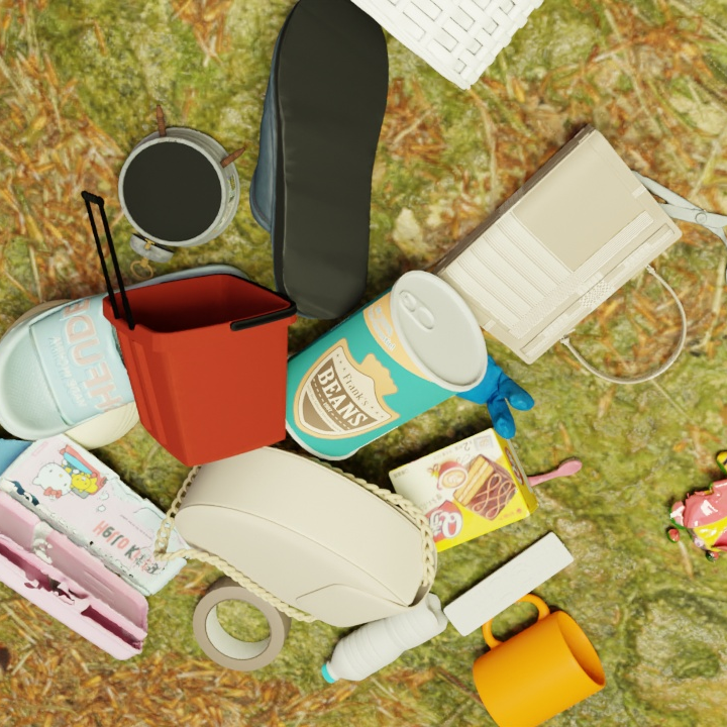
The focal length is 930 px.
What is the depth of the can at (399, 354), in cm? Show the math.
Opposite edges: (285, 420), (474, 316)
True span ~ 17.2 cm
Span in pixels = sqrt((474 - 285)**2 + (420 - 316)**2) = 216 px
Depth = focal length * true span / span in pixels = 930 * 17.2 / 216 = 74.1 cm
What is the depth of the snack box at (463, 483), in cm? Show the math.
Opposite edges: (395, 492), (509, 443)
True span ~ 11.1 cm
Span in pixels = sqrt((509 - 395)**2 + (492 - 443)**2) = 124 px
Depth = focal length * true span / span in pixels = 930 * 11.1 / 124 = 83.2 cm
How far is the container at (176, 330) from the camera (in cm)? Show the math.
Opposite edges: (101, 198), (181, 462)
True span ~ 21.2 cm
Span in pixels = sqrt((181 - 101)**2 + (462 - 198)**2) = 276 px
Depth = focal length * true span / span in pixels = 930 * 21.2 / 276 = 71.4 cm
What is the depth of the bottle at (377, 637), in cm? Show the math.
Opposite edges: (323, 676), (441, 605)
True span ~ 13.4 cm
Span in pixels = sqrt((441 - 323)**2 + (676 - 605)**2) = 138 px
Depth = focal length * true span / span in pixels = 930 * 13.4 / 138 = 90.3 cm
